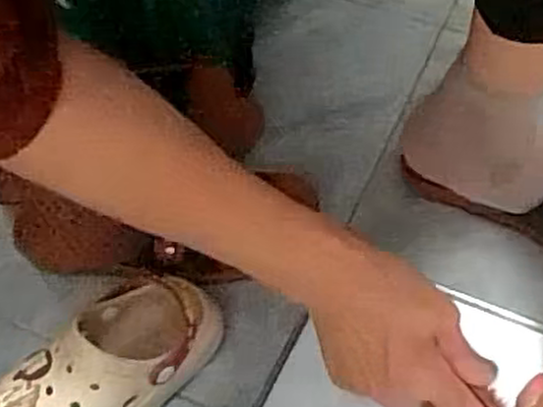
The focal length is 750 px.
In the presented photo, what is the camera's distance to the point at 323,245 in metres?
0.40

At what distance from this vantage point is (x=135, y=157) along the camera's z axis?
374 millimetres

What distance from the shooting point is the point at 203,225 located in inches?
15.47

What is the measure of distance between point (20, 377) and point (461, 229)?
332 millimetres

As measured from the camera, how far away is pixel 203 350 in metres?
0.53

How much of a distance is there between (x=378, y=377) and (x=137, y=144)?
0.569 ft

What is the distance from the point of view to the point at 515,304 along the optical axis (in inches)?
21.15

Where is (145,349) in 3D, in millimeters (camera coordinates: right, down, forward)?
(-93, 108, 549)

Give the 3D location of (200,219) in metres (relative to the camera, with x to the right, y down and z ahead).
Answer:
(-0.037, 0.009, 0.392)

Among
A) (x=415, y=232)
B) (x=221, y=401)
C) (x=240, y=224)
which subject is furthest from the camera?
(x=415, y=232)

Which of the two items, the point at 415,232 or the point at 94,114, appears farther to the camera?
the point at 415,232

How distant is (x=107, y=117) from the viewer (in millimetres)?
363

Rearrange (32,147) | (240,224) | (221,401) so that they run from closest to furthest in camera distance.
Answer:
(32,147) < (240,224) < (221,401)

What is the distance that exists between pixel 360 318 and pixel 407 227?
19.8cm

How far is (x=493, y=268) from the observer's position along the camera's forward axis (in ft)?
1.79

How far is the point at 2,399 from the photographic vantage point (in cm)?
48.0

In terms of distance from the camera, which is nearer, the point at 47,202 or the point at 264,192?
the point at 264,192

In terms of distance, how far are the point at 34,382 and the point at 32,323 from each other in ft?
0.35

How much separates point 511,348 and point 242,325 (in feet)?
0.64

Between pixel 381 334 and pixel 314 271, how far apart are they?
0.05 metres

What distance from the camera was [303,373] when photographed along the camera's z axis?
531 millimetres

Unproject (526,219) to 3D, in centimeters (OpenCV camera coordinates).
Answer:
(19.2, 1.2, 55.4)
